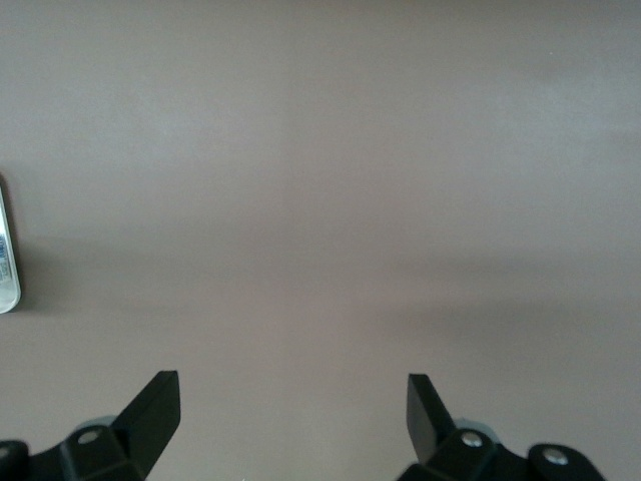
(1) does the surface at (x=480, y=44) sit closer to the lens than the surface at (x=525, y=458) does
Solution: no
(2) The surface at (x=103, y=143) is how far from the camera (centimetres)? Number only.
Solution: 53.5
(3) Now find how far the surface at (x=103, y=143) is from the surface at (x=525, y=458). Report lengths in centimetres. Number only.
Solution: 59.4
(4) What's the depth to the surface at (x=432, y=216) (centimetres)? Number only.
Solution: 54.5
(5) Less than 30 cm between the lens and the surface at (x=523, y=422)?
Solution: no
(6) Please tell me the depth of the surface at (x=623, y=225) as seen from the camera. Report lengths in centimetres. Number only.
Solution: 54.1
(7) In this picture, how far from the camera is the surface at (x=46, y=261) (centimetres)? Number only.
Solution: 56.7
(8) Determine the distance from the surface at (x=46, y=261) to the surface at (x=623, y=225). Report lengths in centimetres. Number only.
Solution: 83.4
